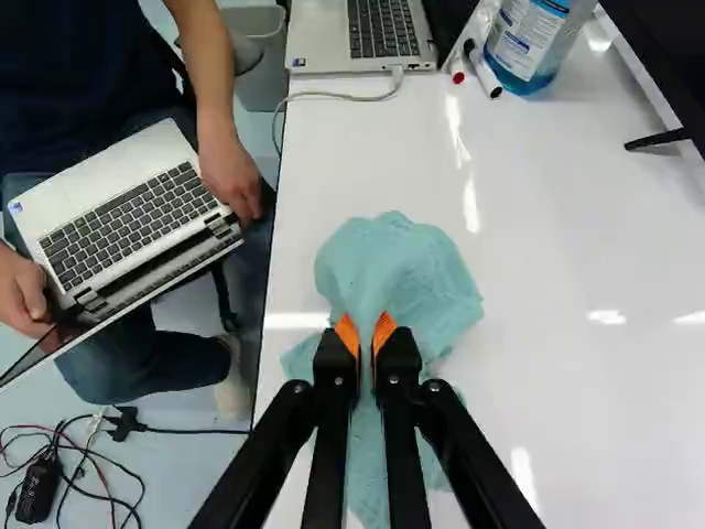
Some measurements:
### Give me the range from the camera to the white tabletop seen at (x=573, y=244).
0.28 m

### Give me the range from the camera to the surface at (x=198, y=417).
0.90 m

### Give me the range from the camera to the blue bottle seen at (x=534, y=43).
0.31 m

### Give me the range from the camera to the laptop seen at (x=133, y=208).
0.45 m

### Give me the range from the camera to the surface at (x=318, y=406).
0.12 m

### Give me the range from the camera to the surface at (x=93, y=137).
0.45 m

